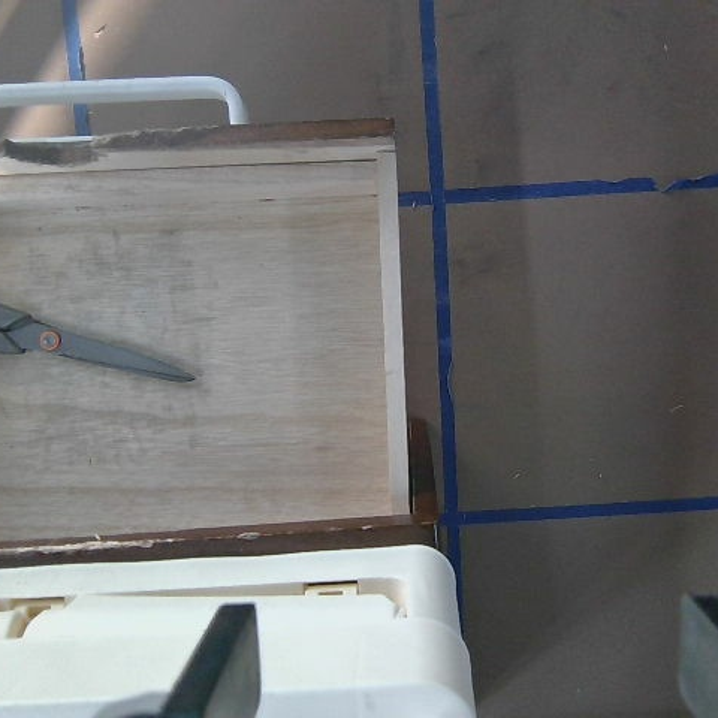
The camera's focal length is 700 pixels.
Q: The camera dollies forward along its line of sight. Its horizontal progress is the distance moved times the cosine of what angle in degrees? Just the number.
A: 80
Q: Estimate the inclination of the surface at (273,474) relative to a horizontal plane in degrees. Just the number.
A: 7
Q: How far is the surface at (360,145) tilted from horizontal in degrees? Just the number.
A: 75
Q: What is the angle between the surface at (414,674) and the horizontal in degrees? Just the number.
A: 86
